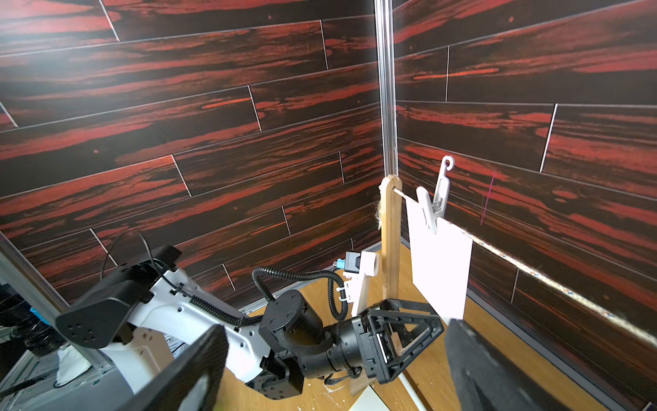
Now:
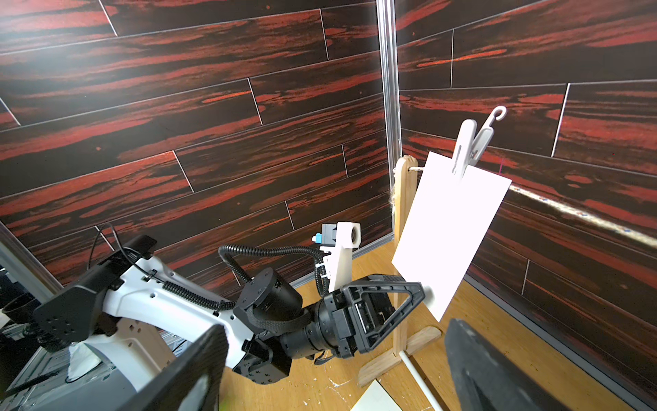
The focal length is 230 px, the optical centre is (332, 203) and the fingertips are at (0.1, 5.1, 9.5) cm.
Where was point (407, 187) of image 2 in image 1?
[392, 205]
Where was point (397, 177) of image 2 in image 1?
[383, 194]
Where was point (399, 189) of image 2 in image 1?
[384, 206]
